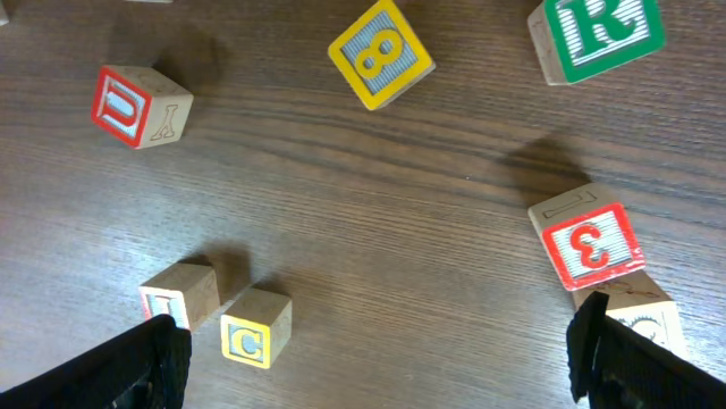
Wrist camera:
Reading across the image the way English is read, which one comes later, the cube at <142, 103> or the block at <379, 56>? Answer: The block.
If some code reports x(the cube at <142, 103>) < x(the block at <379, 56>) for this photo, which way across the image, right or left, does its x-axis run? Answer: Right.
